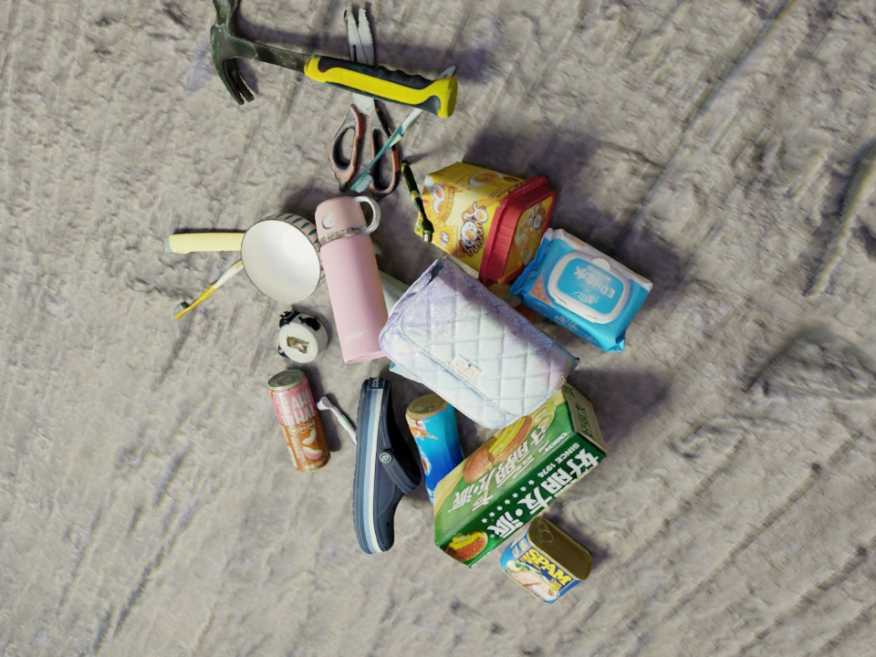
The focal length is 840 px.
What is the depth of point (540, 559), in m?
1.13
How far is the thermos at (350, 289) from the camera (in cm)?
101.8
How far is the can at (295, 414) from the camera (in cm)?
122.2
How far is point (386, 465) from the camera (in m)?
1.11
